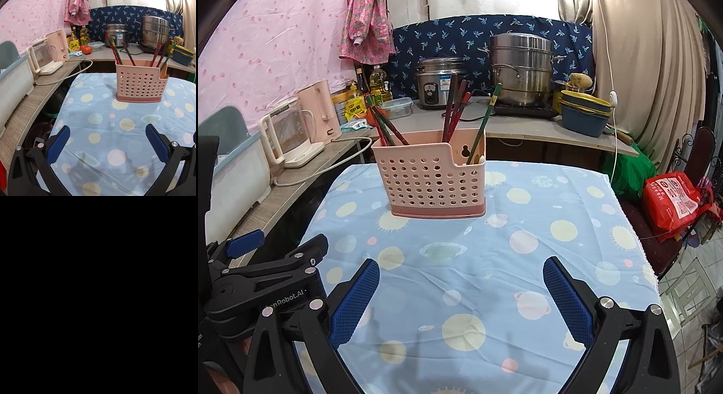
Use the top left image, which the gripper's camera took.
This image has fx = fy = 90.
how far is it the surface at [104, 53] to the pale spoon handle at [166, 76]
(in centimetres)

It comes to 59.2cm.

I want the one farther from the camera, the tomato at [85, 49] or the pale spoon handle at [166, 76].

The tomato is deeper.

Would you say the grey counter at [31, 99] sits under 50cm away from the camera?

Yes.

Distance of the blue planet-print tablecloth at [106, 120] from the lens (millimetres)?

About 290mm.

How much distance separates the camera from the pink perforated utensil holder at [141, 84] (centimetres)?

The camera is 27.1cm from the pink perforated utensil holder at [141, 84].

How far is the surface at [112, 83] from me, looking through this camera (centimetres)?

Approximately 43.8cm.

